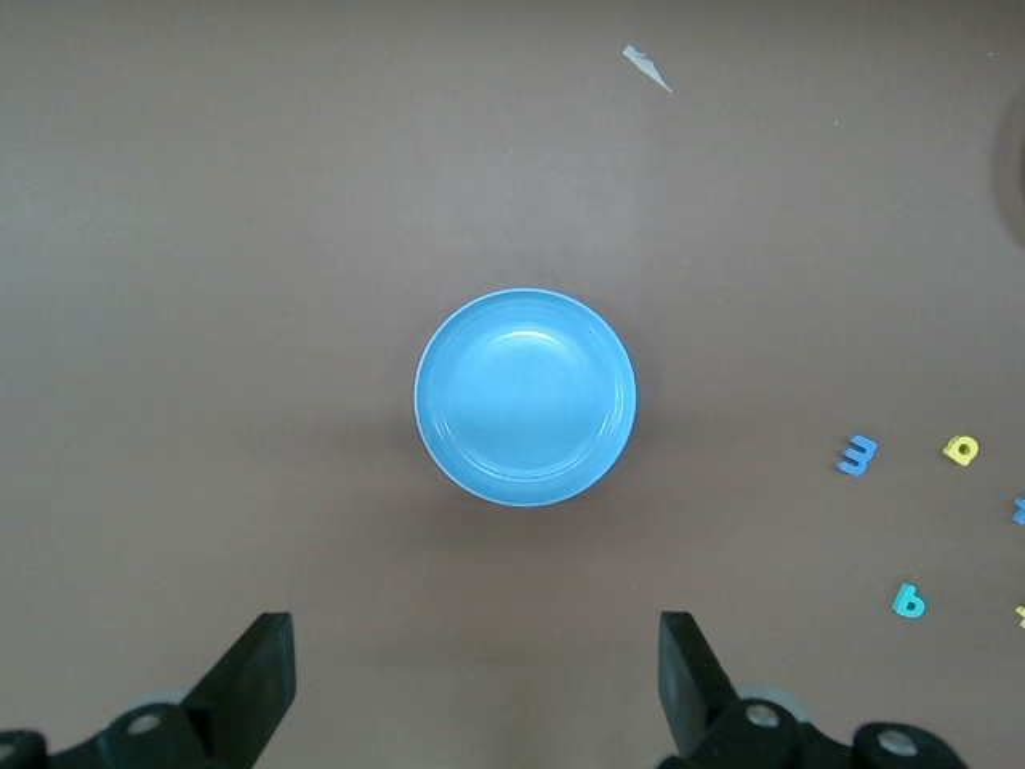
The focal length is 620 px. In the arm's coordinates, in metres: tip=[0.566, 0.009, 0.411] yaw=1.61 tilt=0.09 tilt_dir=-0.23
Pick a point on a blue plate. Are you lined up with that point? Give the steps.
Blue plate: at (524, 391)
Where the gripper would land: (517, 379)
Offset right in the picture ≈ 0.006 m
Offset up in the picture ≈ -0.012 m
Picture right, in the arm's axes = (cos(yaw), sin(yaw)) = (cos(1.61), sin(1.61)) = (-0.039, 0.999)
Picture up, in the arm's axes = (-sin(yaw), cos(yaw)) = (-0.999, -0.039)
Move = offset right × picture right + offset up × picture up = 0.006 × (-0.039, 0.999) + (-0.012) × (-0.999, -0.039) = (0.012, 0.006) m
New position = tip + move = (0.566, 0.009) + (0.012, 0.006) = (0.578, 0.015) m
Distance to move = √(0.012² + 0.006²) = 0.013 m
Lined up (within 0.02 m)? 0.013 < 0.02, so yes
